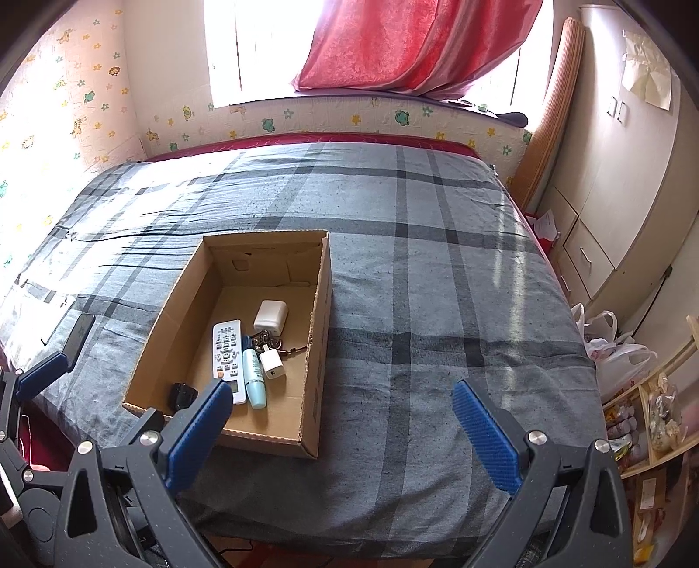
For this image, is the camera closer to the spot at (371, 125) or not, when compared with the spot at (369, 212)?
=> nope
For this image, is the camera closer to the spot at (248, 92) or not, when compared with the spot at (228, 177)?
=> nope
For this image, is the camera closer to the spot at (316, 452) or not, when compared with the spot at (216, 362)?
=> yep
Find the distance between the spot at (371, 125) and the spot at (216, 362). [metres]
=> My estimate is 1.306 m.
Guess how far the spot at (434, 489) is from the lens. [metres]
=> 0.250 m or so.
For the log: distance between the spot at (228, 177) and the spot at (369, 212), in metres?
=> Approximately 0.536 m.
